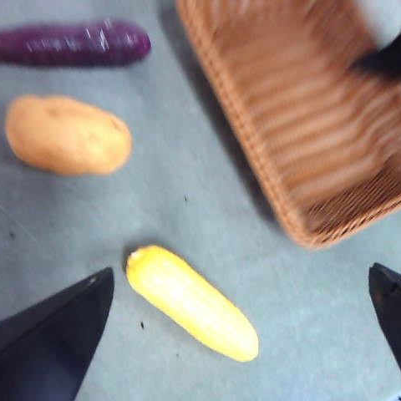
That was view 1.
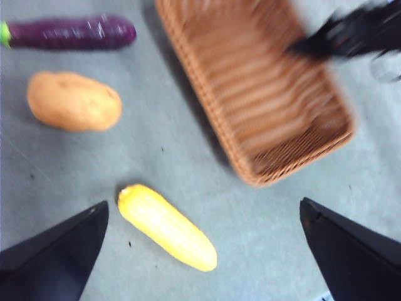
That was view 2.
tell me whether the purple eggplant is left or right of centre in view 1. Left.
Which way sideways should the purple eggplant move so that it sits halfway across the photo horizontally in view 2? Right.
